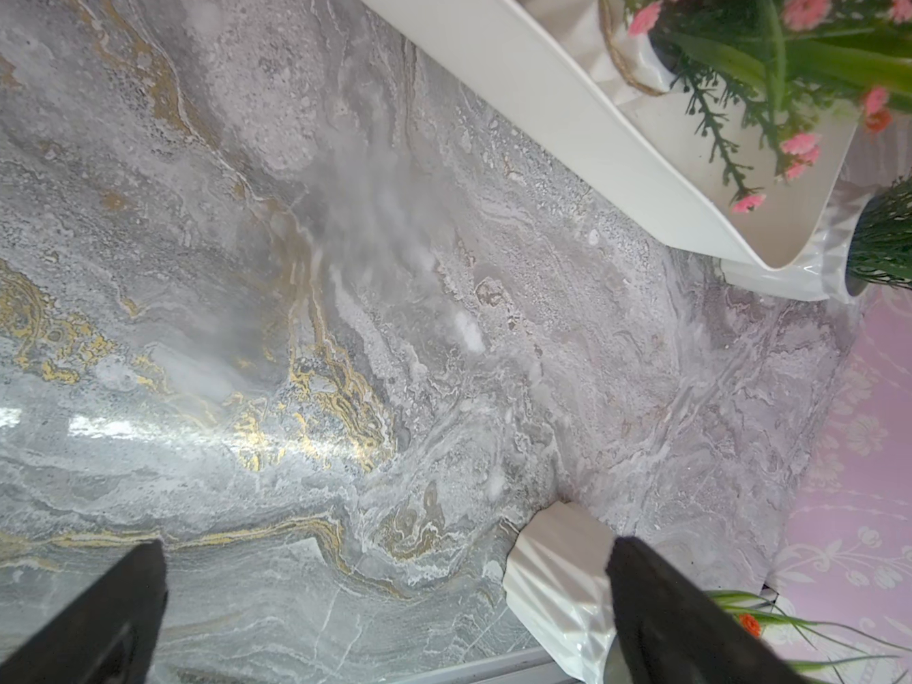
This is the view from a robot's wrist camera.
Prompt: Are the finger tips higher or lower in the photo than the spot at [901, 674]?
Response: higher

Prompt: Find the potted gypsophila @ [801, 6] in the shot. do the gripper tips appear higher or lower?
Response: lower

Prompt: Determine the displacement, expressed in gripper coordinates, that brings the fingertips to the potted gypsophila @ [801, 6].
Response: right by 116 mm, up by 99 mm and forward by 88 mm

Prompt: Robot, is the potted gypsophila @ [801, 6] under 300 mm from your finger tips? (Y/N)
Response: Y

